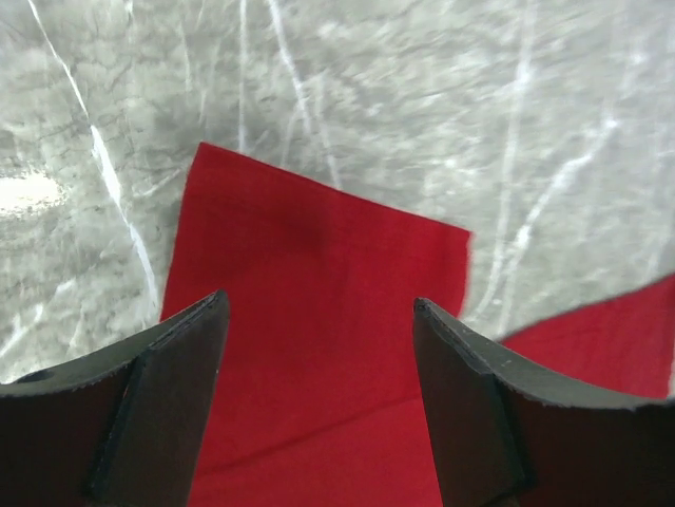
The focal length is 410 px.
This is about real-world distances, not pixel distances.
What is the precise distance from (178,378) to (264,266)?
0.385 ft

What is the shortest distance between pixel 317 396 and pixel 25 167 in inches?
7.23

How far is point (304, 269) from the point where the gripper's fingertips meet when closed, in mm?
82

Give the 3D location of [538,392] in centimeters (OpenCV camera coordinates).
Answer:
(3.4, 2.3, 6.8)

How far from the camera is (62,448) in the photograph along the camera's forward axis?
0.202 ft

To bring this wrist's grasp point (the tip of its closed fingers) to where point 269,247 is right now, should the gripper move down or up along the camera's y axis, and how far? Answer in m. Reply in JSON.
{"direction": "up", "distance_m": 0.022}

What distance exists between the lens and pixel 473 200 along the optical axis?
11.31 inches

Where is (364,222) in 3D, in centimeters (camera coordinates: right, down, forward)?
(1.7, -2.0, 24.6)

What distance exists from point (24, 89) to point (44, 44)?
0.019m

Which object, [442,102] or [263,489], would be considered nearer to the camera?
[263,489]

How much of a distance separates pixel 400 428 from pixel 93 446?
0.242 metres

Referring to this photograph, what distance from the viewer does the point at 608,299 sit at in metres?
0.398

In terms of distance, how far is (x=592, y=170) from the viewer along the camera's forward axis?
352 mm

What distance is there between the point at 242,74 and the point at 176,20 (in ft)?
0.114

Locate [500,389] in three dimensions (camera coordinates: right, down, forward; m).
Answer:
(0.029, 0.023, 0.072)

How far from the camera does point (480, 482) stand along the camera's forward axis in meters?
0.080

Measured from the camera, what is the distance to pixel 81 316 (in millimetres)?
181

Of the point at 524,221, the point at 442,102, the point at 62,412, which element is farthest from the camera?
the point at 524,221

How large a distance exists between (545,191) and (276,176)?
226mm

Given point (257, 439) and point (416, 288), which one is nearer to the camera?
point (257, 439)

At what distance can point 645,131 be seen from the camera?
1.263 ft

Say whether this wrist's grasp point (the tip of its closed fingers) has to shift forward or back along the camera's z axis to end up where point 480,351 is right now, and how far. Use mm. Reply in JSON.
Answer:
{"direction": "back", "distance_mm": 55}

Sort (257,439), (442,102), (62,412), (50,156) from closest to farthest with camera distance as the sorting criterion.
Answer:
(62,412) < (50,156) < (257,439) < (442,102)

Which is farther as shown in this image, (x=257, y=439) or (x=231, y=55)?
(x=257, y=439)

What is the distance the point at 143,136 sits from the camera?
18.2 centimetres

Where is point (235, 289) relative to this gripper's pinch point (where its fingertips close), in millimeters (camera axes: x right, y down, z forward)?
(-46, 0, 63)

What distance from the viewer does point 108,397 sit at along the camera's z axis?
7.3 cm
